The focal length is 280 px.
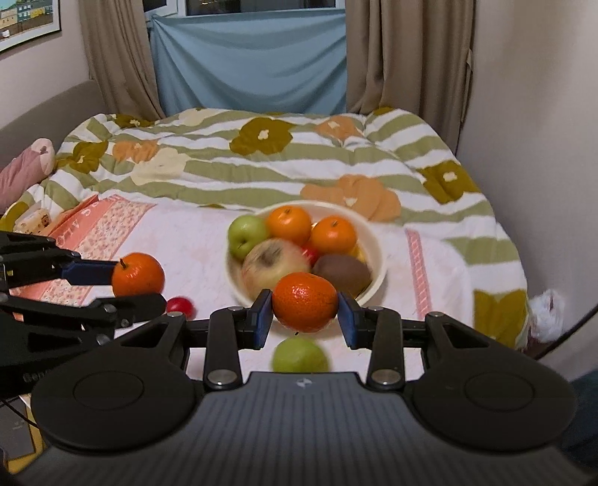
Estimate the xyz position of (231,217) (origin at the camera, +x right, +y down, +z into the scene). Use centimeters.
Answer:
(-11.4, -2.3, 43.9)

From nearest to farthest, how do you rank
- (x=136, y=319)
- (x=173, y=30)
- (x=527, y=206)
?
(x=136, y=319) < (x=527, y=206) < (x=173, y=30)

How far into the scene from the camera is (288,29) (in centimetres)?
118.6

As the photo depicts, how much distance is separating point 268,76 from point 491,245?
1.365m

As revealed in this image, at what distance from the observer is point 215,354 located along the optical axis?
68mm

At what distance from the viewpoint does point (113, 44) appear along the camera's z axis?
3.446ft

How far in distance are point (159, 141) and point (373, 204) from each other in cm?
92.5

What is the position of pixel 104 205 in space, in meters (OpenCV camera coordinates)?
(-0.413, -0.056, 0.473)

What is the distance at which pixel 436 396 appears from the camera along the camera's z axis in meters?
0.047

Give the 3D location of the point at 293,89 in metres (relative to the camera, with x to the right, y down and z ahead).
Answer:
(-0.053, -0.792, 1.410)

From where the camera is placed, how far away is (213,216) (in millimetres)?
441

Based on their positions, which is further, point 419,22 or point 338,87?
point 338,87

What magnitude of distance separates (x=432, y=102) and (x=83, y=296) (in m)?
1.520

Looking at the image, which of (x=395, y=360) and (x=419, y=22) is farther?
(x=419, y=22)

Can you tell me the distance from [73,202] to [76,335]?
1.073 m

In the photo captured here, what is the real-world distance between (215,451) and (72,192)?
1.182m

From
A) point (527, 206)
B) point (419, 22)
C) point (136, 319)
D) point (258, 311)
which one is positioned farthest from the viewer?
point (419, 22)

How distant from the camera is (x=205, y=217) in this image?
0.441m

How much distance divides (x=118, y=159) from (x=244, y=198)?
26.35 inches

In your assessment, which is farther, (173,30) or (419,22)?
(173,30)

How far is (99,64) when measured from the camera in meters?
1.123

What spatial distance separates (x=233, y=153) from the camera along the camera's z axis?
974 millimetres

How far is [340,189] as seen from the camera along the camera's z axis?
2.641ft
